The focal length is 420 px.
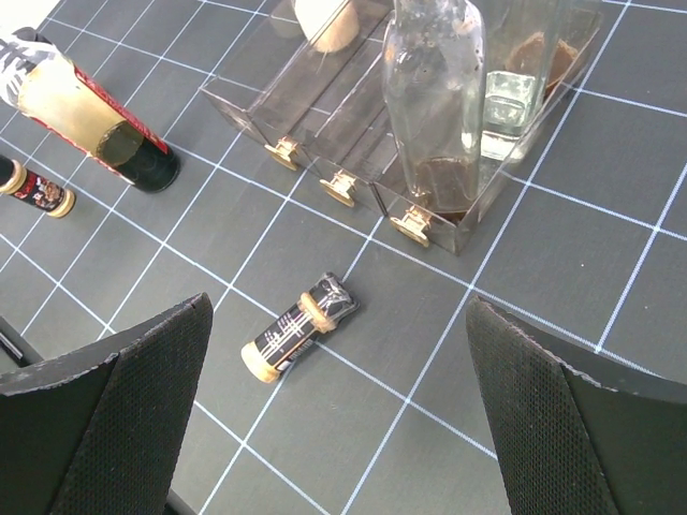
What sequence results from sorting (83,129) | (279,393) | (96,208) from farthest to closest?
(96,208)
(83,129)
(279,393)

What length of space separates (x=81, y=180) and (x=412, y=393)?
504 mm

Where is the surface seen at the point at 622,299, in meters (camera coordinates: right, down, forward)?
(0.213, 0.033, 0.320)

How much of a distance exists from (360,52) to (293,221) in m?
0.220

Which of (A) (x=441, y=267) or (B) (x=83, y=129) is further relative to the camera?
(B) (x=83, y=129)

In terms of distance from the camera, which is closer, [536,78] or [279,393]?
[536,78]

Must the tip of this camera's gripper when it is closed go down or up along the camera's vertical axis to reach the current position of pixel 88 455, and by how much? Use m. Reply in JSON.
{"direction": "down", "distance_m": 0.020}

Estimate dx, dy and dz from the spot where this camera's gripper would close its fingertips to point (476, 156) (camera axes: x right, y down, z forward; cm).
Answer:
(8.6, -8.2, 11.6)

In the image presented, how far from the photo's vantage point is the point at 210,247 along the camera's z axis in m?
0.452

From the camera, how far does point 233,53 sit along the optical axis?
0.552 meters

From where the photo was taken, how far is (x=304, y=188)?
444mm

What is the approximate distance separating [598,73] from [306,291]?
0.343 meters

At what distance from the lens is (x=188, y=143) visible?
0.517 meters

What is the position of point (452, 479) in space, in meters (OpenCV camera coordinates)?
(0.080, 0.166, 0.313)

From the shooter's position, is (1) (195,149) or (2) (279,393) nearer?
(2) (279,393)

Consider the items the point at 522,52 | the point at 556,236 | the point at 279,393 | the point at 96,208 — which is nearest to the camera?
the point at 522,52

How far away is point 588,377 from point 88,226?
1.888 feet

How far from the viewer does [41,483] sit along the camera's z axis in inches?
2.69

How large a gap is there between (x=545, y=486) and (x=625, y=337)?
0.274 metres

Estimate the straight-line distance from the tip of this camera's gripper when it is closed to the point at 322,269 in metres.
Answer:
0.256

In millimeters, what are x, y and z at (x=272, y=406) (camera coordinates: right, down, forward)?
(-65, 132, 372)

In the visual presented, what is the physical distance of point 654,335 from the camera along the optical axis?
30.6 centimetres

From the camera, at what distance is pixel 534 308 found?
33.7cm

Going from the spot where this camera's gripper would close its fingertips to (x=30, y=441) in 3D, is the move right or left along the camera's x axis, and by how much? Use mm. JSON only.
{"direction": "left", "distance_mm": 46}

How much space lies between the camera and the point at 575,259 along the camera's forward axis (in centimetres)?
34.0

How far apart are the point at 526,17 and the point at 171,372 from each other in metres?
0.289

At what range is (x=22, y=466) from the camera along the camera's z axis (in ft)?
0.208
